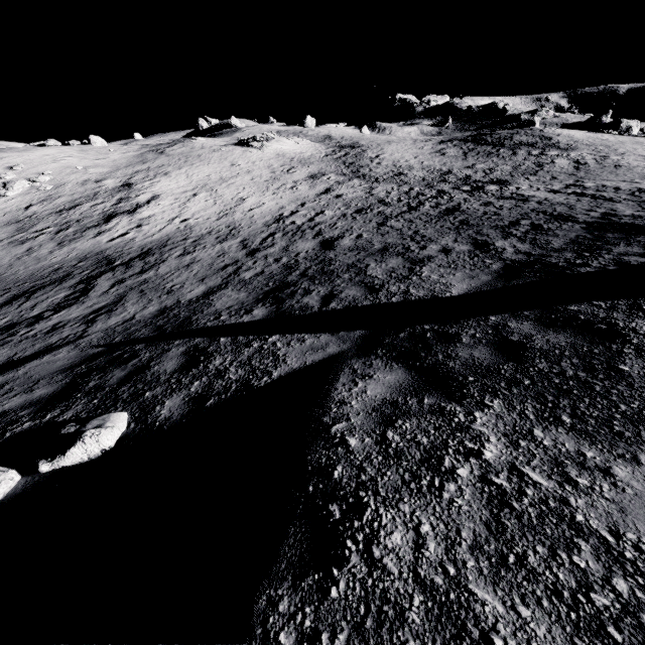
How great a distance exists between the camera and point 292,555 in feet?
5.93

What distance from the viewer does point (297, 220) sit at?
16734 mm

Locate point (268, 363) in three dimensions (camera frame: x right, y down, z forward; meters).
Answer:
(-0.86, 0.65, 5.15)

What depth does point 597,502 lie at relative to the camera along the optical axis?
1.92 metres

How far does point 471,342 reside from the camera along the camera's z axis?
4.46 metres

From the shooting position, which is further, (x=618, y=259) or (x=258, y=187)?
(x=258, y=187)

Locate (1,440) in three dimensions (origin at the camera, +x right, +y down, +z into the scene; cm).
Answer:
(-424, 156, 426)

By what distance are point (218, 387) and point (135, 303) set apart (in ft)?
23.2

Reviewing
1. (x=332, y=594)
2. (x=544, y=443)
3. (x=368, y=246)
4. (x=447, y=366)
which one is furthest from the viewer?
(x=368, y=246)

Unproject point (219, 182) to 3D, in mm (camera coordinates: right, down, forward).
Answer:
(-8478, -11456, 26469)

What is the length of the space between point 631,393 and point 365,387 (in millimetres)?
2412

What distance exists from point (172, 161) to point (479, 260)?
3315 centimetres

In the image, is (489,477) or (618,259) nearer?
(489,477)

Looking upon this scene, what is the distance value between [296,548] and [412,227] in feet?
41.2

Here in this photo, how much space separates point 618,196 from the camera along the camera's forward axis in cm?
1279

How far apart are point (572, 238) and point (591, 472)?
873 centimetres

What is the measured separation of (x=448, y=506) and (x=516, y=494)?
45 cm

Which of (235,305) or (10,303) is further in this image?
(10,303)

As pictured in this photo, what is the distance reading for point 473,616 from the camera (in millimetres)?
1433

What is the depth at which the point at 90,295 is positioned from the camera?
37.9 feet

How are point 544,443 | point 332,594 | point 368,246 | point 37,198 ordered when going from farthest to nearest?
point 37,198
point 368,246
point 544,443
point 332,594

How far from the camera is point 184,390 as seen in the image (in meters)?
4.76

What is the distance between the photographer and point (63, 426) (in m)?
4.14
